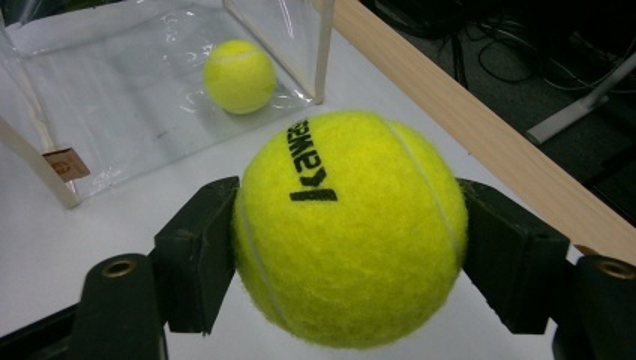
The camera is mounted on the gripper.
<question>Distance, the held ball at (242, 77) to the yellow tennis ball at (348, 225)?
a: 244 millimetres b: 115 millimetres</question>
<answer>a</answer>
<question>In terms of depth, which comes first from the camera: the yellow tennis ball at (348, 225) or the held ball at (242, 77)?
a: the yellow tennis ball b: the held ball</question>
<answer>a</answer>
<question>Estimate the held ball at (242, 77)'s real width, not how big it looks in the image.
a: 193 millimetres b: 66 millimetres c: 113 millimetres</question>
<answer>b</answer>
